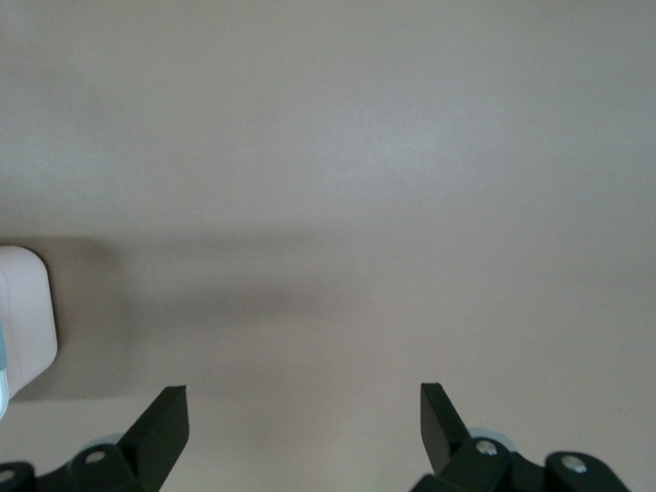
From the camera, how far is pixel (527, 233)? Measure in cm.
57.9

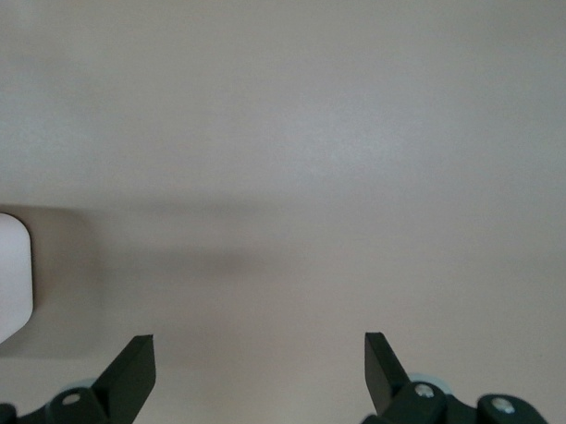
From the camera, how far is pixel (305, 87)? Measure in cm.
55.0

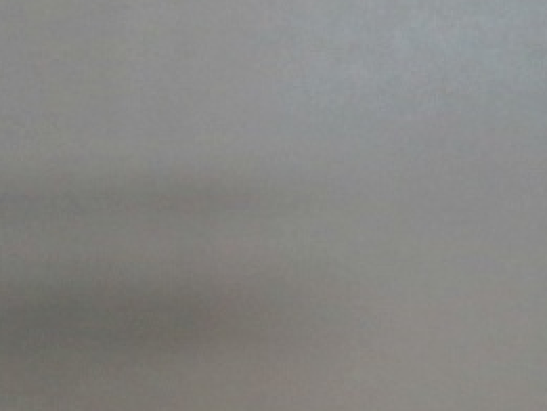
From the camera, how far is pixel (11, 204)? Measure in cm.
60.1

